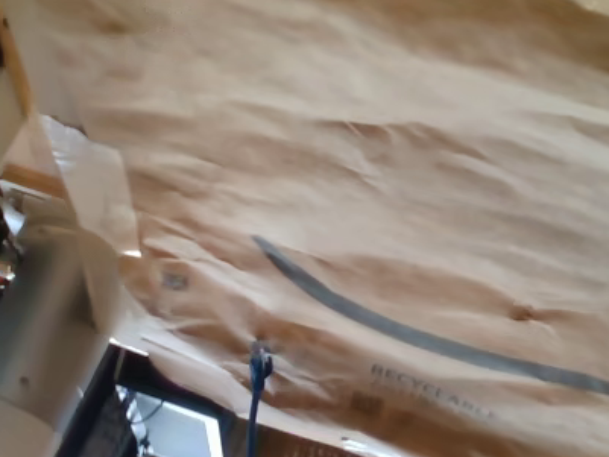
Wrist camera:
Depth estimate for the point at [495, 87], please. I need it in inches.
Roughly 12.8 in
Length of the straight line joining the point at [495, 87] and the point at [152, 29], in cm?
Roughly 13.9 cm
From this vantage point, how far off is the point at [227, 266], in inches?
Roughly 22.9 in
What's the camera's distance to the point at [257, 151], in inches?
Roughly 17.9 in
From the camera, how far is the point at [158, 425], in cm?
Roughly 207.9 cm
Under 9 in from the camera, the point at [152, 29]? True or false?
False
